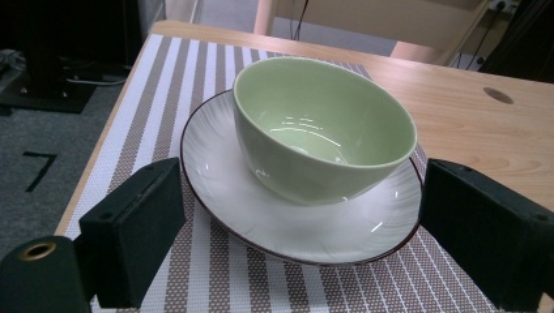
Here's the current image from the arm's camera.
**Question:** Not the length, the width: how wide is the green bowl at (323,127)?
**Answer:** approximately 11.8 cm

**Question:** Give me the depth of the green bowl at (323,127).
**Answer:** approximately 25.2 cm

